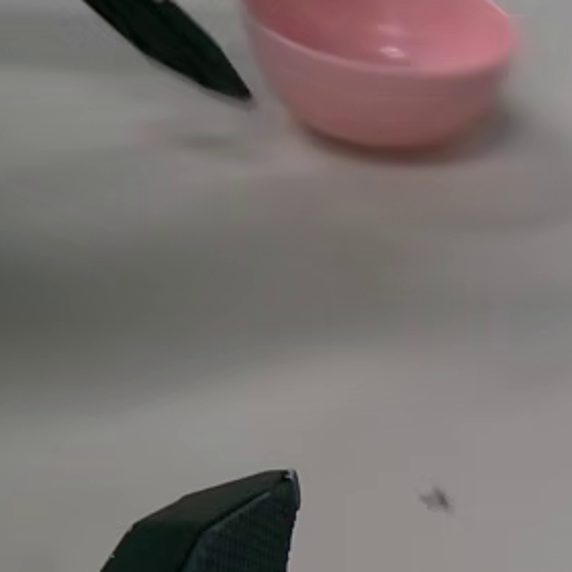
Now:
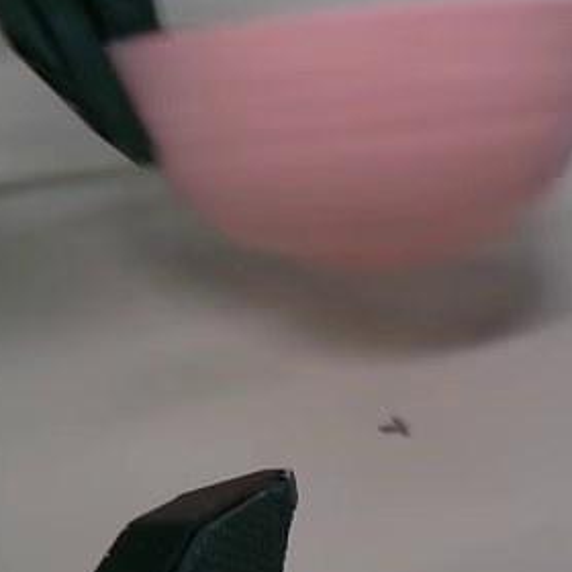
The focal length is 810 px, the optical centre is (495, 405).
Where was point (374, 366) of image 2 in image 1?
[424, 438]
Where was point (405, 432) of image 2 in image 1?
[447, 504]
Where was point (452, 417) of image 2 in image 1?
[491, 492]
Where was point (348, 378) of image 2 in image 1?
[398, 449]
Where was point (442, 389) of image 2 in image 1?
[485, 463]
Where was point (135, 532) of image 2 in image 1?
on the gripper
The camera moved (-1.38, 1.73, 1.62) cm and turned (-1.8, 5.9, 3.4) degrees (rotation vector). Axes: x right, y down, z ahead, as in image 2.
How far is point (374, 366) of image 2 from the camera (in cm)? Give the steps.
Same point in image 1: (424, 438)
Lens distortion: small
Without the rotation = (424, 438) rotated by (1.8, -5.9, -3.4) degrees = (340, 420)
Parallax in y = 420 − 366 = 54 px
Pixels from centre = 420 − 405 = 15 px
Depth = (focal length × move down − pixels from centre × move ahead) ÷ parallax = (810 × 1.73 − 15 × 1.62) ÷ 54 = (1401.3 − 24.3) ÷ 54 = 1377 ÷ 54 = 25.5 cm
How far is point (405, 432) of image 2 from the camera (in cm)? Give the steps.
Same point in image 1: (447, 504)
Lens distortion: small
Without the rotation = (447, 504) rotated by (1.8, -5.9, -3.4) degrees = (368, 484)
Parallax in y = 484 − 432 = 52 px
Pixels from centre = 484 − 405 = 79 px
Depth = (focal length × move down − pixels from centre × move ahead) ÷ parallax = (810 × 1.73 − 79 × 1.62) ÷ 52 = (1401.3 − 127.98) ÷ 52 = 1273.32 ÷ 52 = 24.5 cm
